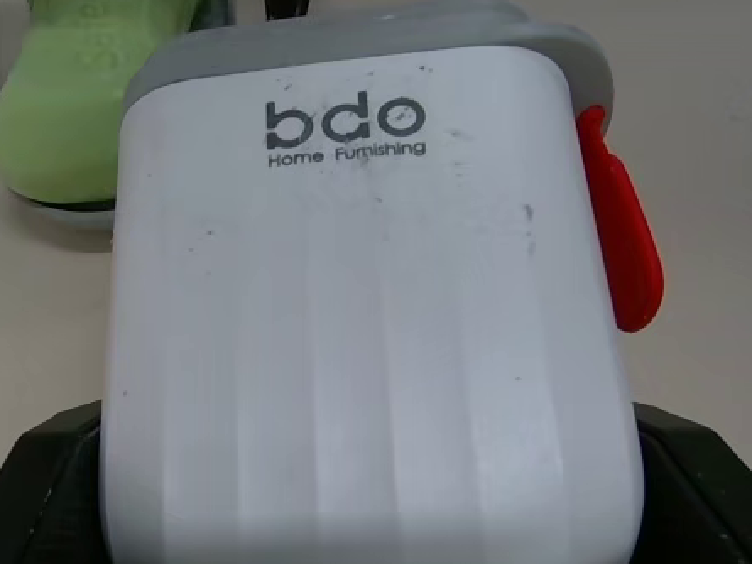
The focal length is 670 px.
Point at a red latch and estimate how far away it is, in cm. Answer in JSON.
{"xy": [624, 225], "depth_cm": 9.1}
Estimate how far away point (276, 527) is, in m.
0.065
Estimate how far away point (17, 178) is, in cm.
14.6
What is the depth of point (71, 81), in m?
0.142
